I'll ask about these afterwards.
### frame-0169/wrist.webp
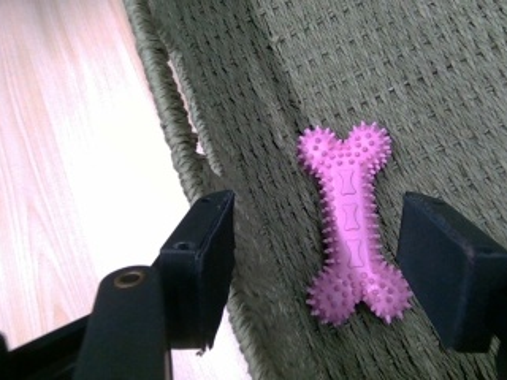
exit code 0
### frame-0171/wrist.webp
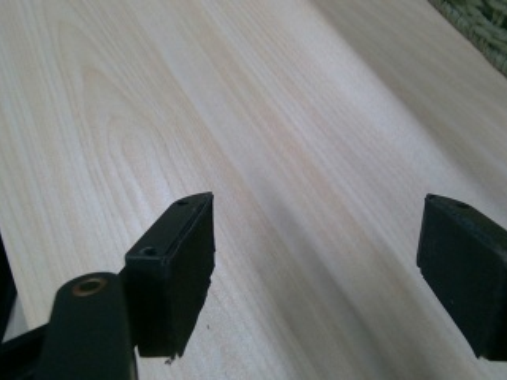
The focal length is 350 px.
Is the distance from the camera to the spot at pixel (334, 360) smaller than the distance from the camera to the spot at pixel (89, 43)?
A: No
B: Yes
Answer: B
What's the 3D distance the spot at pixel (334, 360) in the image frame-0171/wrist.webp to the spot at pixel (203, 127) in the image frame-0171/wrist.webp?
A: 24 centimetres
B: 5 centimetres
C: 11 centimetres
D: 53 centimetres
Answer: C
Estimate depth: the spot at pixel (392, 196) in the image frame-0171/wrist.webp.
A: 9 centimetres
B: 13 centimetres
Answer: B
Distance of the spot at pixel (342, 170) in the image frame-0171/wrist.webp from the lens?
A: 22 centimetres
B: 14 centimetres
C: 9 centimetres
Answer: B
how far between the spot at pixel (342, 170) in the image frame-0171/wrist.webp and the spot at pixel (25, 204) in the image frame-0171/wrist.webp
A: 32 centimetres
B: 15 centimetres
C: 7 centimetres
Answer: B
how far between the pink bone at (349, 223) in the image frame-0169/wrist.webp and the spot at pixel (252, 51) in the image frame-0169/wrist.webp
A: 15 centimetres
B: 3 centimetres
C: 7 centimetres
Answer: A
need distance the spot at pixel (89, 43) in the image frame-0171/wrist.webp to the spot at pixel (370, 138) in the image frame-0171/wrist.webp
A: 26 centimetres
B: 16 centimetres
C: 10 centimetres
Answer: B
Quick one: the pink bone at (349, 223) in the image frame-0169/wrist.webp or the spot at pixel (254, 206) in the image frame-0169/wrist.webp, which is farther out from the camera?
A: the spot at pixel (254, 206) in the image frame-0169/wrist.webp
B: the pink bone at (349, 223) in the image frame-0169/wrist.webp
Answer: A
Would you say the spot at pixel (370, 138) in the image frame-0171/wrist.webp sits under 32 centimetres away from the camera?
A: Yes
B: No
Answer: A
